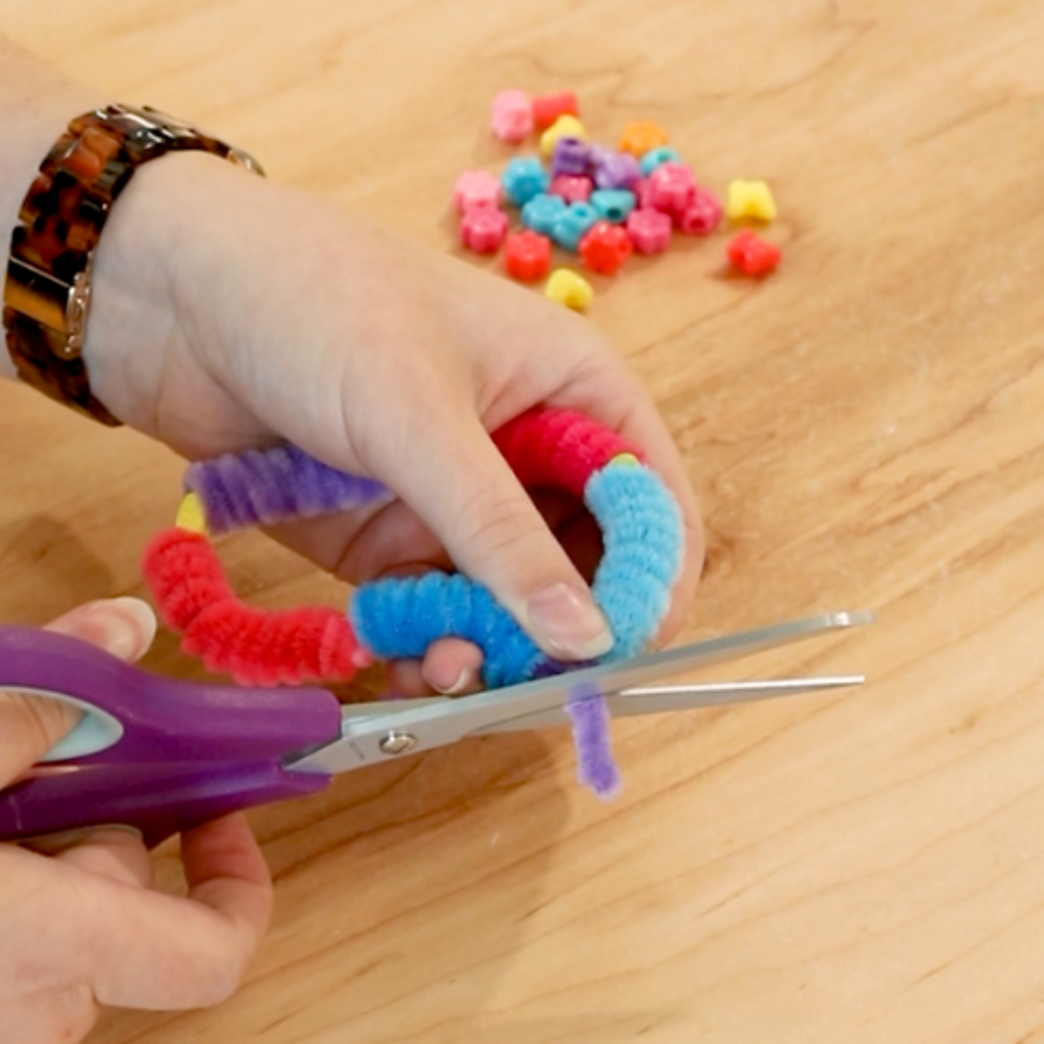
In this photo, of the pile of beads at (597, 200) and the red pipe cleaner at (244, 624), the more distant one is the pile of beads.
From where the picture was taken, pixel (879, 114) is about 57.0 centimeters away.
